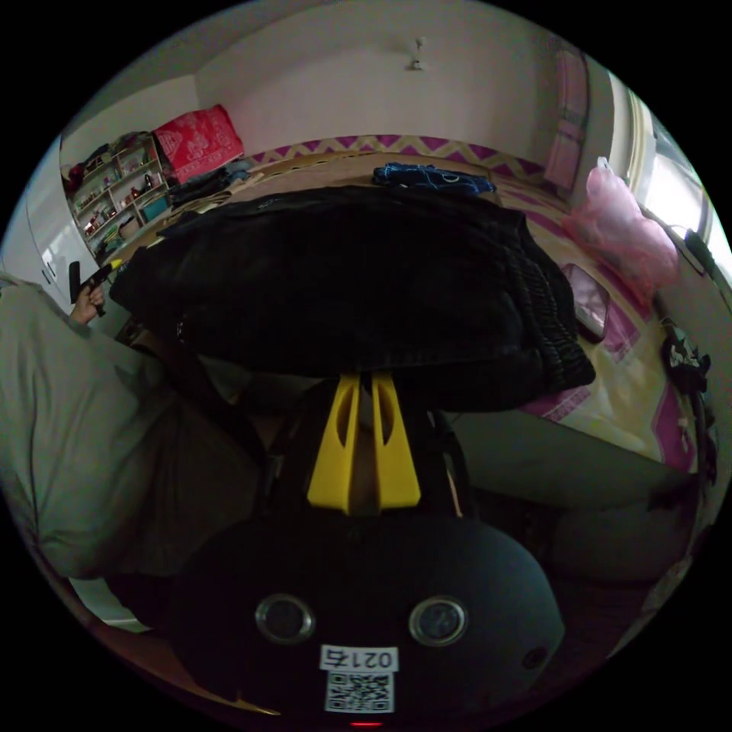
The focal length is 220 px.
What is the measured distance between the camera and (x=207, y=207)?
0.628 metres

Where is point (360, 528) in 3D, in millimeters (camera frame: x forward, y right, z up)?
(49, -2, -41)

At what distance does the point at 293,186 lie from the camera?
57.5cm

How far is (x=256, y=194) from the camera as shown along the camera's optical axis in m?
0.585

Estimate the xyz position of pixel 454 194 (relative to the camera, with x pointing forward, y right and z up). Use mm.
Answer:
(382, 203, 418)

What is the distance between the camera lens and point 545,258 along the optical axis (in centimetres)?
22.0

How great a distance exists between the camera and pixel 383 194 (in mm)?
380

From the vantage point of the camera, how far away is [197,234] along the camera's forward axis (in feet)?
1.209

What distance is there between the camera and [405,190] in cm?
40.1

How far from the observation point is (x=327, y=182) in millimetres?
557

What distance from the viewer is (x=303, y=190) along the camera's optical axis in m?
0.502
